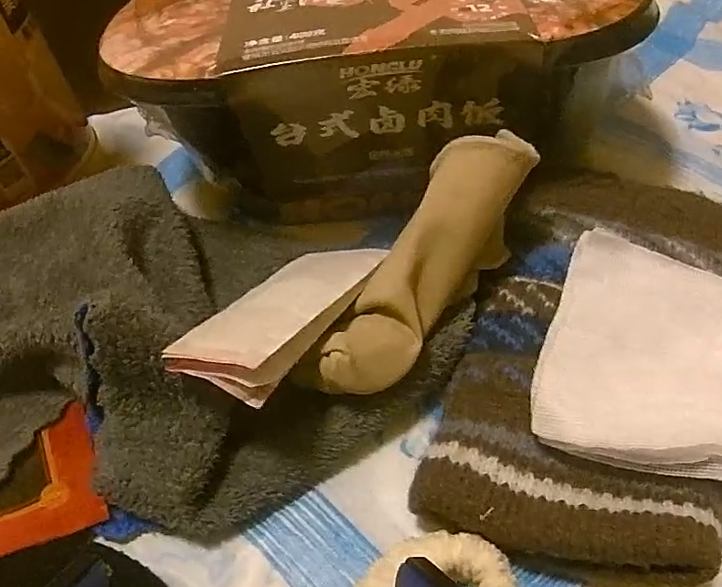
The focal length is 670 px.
[request] Judging by depth only, is pixel (x=441, y=126) nearer to the viewer than the beige sock at (x=436, y=265)? True or false? (Use "skip" if it's out of view.)
[reply] False.
[request] Where in the image do you see a folded white cloth, and how far from the camera (in mm)? (Use "skip" if it's out of view.)
[reply] (x=652, y=357), 183 mm
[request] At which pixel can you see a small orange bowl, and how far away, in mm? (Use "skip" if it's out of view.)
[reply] skip
[request] Roughly how far is pixel (x=323, y=408) from pixel (x=599, y=97) in the actual scene, in mm?
[reply] Approx. 155 mm.
[request] Give a pixel on a grey fluffy cloth, and its distance along the optical axis in mm. (Use "skip" if it's out of view.)
[reply] (x=34, y=313), 229 mm
[request] Locate the black instant rice bowl and estimate the distance from the camera (mm). (Use "skip" if it's out of view.)
[reply] (x=378, y=48), 200 mm
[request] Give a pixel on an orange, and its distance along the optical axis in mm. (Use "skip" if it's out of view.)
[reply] skip
[request] Measure the straight-line distance from pixel (x=569, y=214) to pixel (x=564, y=153). Report lengths in mm.
[reply] Approx. 44 mm.
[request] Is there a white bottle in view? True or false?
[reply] False.
